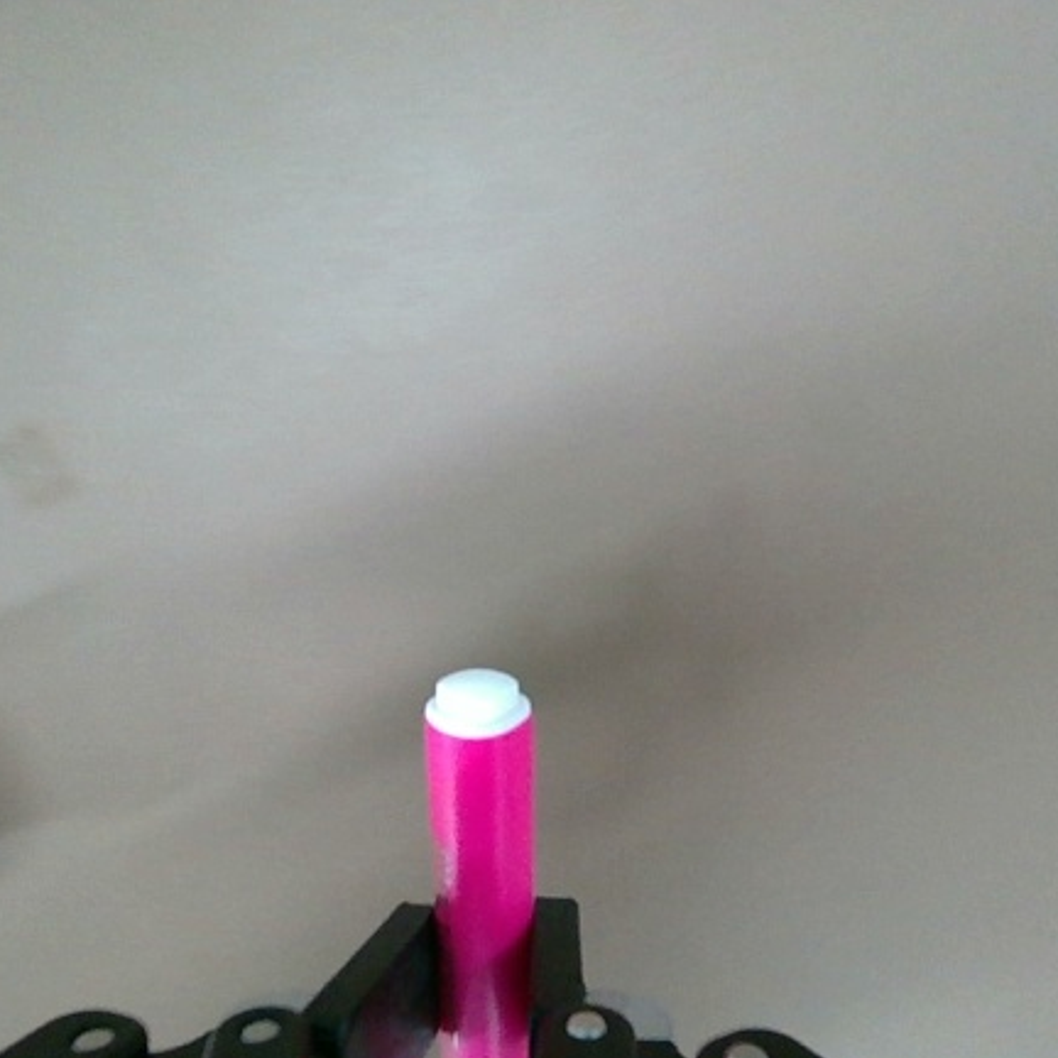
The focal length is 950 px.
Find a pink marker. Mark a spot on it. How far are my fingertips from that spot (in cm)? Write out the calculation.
Where the fingertips would meet: at (474, 954), depth ≈ 16.4 cm
Pink marker: at (478, 907), depth ≈ 13.7 cm
Forward = object depth − fingertip depth = 13.7 − 16.4 = -2.7 cm
Right of the fingertips ≈ 0.2 cm
Down from the fingertips ≈ -1.7 cm
Straight-line distance = √(forward² + right² + down²) = √((-2.7)² + 0.2² + (-1.7)²) = 3.2 cm
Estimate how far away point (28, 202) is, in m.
0.319
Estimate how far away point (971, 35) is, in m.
0.321
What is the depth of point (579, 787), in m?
0.381
